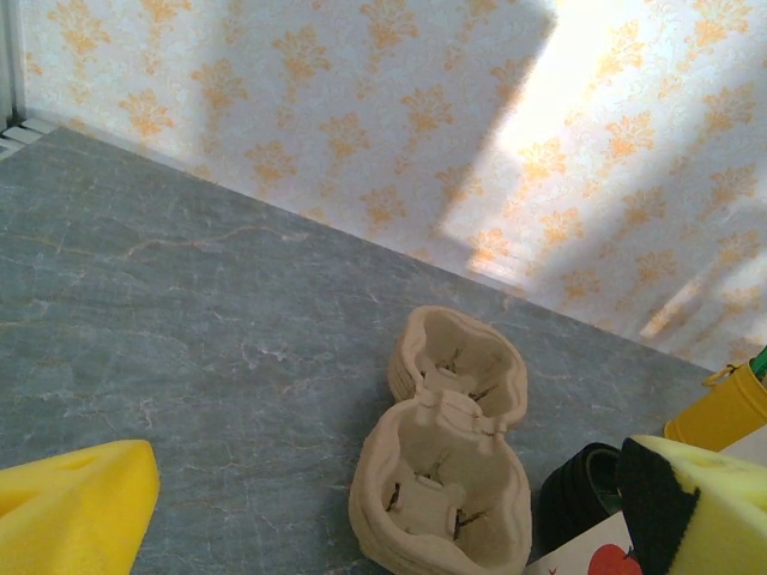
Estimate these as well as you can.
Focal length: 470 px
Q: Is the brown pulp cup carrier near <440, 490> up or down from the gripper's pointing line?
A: down
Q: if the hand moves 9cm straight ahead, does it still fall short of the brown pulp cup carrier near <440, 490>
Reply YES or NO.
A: YES
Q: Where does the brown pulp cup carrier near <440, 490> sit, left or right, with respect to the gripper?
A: right
